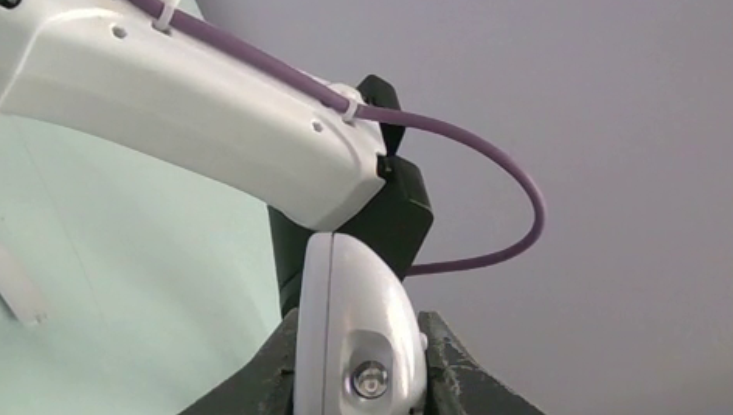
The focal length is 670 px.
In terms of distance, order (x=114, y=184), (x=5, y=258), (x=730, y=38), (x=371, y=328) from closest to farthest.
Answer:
(x=371, y=328)
(x=5, y=258)
(x=114, y=184)
(x=730, y=38)

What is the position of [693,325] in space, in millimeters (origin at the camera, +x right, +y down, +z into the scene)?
(399, 144, 798)

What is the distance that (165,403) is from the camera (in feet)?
1.730

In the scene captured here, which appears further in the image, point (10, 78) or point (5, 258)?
point (5, 258)

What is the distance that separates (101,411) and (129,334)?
76 mm

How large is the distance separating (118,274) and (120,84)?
325mm

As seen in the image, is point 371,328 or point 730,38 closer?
point 371,328

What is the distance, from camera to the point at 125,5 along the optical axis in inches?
10.45

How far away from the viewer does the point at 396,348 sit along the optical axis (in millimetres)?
94

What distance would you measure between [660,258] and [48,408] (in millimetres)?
686

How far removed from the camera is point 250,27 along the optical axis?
3.185 feet

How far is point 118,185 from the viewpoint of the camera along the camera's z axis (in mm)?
606

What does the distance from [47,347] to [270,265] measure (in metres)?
0.361

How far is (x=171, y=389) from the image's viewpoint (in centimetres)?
54.0

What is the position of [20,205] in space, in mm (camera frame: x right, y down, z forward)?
(-254, -1, 493)

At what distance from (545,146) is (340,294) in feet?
2.598

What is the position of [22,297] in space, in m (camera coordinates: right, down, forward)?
(-0.233, 0.061, 0.451)

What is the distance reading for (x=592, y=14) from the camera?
827 millimetres

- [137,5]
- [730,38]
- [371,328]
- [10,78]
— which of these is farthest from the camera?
[730,38]

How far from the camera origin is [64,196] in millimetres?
538

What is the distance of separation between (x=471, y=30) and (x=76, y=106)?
687 millimetres

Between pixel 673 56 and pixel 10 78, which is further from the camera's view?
pixel 673 56

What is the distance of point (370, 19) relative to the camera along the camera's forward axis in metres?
0.916
